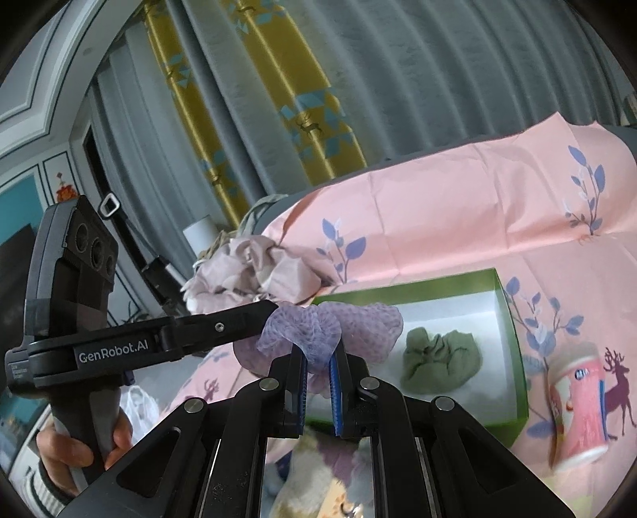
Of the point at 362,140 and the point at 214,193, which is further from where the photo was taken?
the point at 214,193

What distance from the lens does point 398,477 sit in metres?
0.040

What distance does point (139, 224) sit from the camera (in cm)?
137.0

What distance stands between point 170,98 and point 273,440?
147.6 cm

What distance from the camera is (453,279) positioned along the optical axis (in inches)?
10.70

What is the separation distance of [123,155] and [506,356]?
6.483ft

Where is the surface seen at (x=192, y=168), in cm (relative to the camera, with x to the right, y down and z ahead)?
(-63.7, -54.0, 107.8)

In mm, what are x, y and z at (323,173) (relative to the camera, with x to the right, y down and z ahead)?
(28, -374, 877)

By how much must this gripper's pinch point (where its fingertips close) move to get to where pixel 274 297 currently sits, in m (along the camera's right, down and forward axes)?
(-0.095, 0.020, 0.428)

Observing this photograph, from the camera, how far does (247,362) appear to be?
0.457 ft

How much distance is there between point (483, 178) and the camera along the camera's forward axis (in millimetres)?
354

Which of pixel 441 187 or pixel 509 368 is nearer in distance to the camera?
pixel 509 368

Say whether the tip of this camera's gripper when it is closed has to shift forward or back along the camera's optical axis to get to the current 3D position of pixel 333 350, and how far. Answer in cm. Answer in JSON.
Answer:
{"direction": "back", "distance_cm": 3.1}

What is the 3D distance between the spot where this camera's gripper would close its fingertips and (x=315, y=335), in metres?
0.028

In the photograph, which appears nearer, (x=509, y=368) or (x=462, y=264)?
(x=509, y=368)

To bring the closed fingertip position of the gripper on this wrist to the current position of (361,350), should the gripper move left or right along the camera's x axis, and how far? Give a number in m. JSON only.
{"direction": "right", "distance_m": 0.025}

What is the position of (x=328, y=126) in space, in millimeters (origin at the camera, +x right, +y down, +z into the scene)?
(46, -538, 787)

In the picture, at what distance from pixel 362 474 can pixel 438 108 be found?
3.091 ft

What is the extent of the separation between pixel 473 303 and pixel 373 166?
0.415 m

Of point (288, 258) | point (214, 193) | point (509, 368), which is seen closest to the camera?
point (509, 368)

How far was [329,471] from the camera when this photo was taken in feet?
0.534

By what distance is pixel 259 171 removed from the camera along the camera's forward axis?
2.968 ft

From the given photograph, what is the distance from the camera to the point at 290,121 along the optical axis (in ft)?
2.658

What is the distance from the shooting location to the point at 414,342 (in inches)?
10.24

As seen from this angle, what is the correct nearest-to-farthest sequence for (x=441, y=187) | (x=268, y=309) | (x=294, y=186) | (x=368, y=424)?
(x=368, y=424), (x=268, y=309), (x=441, y=187), (x=294, y=186)

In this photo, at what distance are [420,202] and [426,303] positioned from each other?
216mm

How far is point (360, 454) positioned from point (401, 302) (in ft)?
0.698
